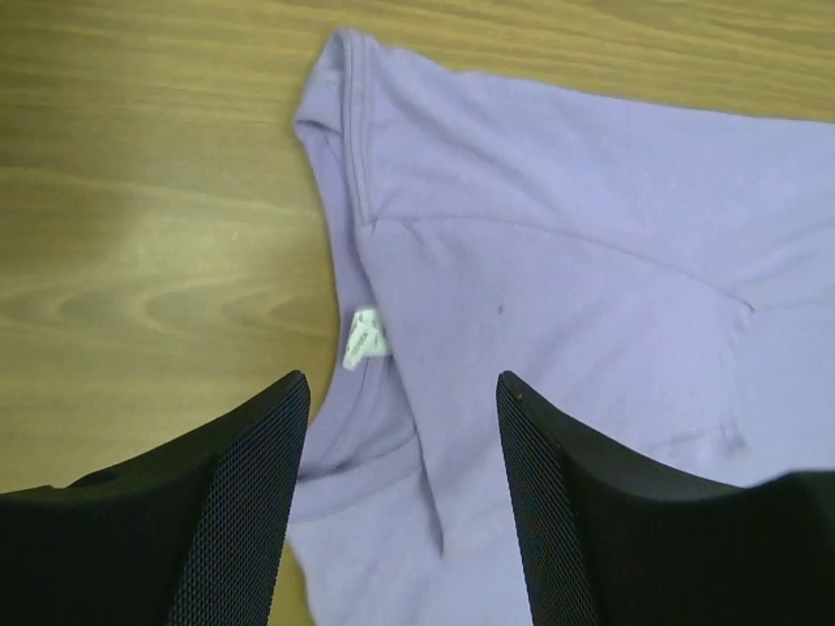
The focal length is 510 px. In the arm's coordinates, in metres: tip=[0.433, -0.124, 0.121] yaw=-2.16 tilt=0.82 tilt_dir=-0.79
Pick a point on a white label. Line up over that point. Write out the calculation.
White label: pixel (367, 338)
Going straight down, the gripper lands at: (362, 333)
Gap right in the image: about 0.003 m
Gap up in the image: about -0.003 m
Image right, in the arm's axes = (cos(yaw), sin(yaw)) = (cos(-2.16), sin(-2.16)) = (-0.556, -0.831)
Image up, in the arm's axes = (-sin(yaw), cos(yaw)) = (0.831, -0.556)
Move = gap right * image right + gap up * image up = 0.003 * (-0.556, -0.831) + (-0.003) * (0.831, -0.556) = (-0.004, -0.001) m
Goal = tip + move = (0.433, -0.124) + (-0.004, -0.001) = (0.429, -0.125) m
Distance to move = sqrt((-0.004)^2 + (-0.001)^2) = 0.004 m
Lined up before moving (within 0.02 m)? 0.004 < 0.02, so yes
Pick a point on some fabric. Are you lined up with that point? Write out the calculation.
Fabric: pixel (630, 254)
Going straight down, the gripper lands at: (362, 333)
Gap right in the image: about 0.154 m
Gap up in the image: about 0.040 m
Image right, in the arm's axes = (cos(yaw), sin(yaw)) = (cos(-2.16), sin(-2.16)) = (-0.556, -0.831)
Image up, in the arm's axes = (-sin(yaw), cos(yaw)) = (0.831, -0.556)
Move = gap right * image right + gap up * image up = 0.154 * (-0.556, -0.831) + 0.040 * (0.831, -0.556) = (-0.052, -0.150) m
Goal = tip + move = (0.433, -0.124) + (-0.052, -0.150) = (0.381, -0.274) m
Distance to move = sqrt((-0.052)^2 + (-0.150)^2) = 0.159 m
Lined up (within 0.02 m)? 0.159 >= 0.02, so no
